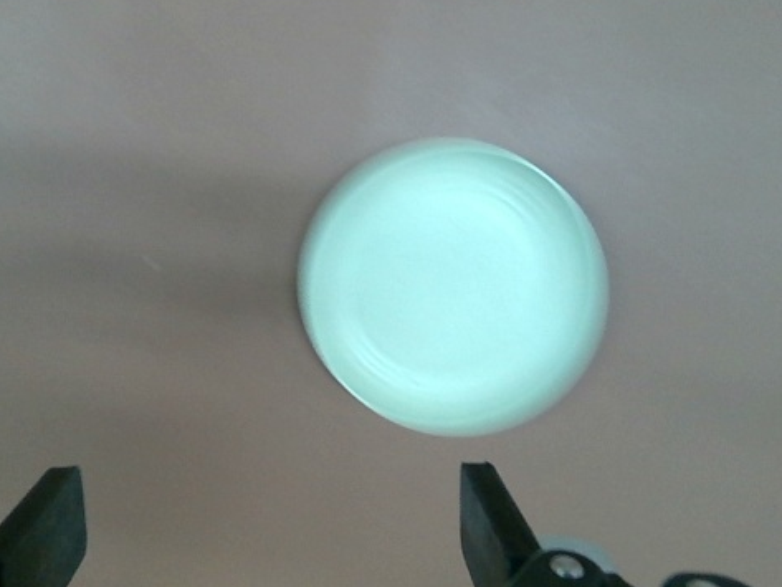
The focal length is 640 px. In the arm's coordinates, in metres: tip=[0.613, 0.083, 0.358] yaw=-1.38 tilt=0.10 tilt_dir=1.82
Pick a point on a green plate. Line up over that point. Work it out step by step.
Green plate: at (455, 276)
Spot straight below the gripper: (342, 268)
Gap right in the image ≈ 0.088 m
Gap up in the image ≈ -0.008 m
Image right, in the arm's axes = (cos(yaw), sin(yaw)) = (cos(-1.38), sin(-1.38)) = (0.190, -0.982)
Image up, in the arm's axes = (-sin(yaw), cos(yaw)) = (0.982, 0.190)
Move = gap right × image right + gap up × image up = 0.088 × (0.190, -0.982) + (-0.008) × (0.982, 0.190) = (0.009, -0.088) m
Target = tip + move = (0.613, 0.083) + (0.009, -0.088) = (0.622, -0.005) m
Distance to move = √(0.009² + (-0.088)²) = 0.088 m
Already lined up (within 0.02 m)? 0.088 ≥ 0.02, so no
